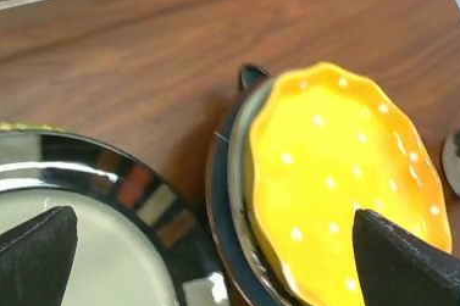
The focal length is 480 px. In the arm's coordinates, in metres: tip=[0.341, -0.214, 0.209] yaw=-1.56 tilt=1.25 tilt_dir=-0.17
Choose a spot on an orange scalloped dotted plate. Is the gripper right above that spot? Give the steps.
Orange scalloped dotted plate: pixel (336, 151)
Going straight down, the gripper lands at: (90, 262)
Gap right in the picture ≈ 0.160 m
Gap up in the picture ≈ 0.085 m
Picture right, in the arm's axes = (cos(yaw), sin(yaw)) = (cos(-1.56), sin(-1.56)) = (0.011, -1.000)
Picture up, in the arm's axes = (-sin(yaw), cos(yaw)) = (1.000, 0.011)
Move = gap right * picture right + gap up * picture up = 0.160 * (0.011, -1.000) + 0.085 * (1.000, 0.011) = (0.087, -0.159) m
New position = tip + move = (0.341, -0.214) + (0.087, -0.159) = (0.428, -0.373) m
Length of the move = sqrt(0.087^2 + (-0.159)^2) = 0.181 m
Lined up (within 0.02 m)? 0.181 >= 0.02, so no
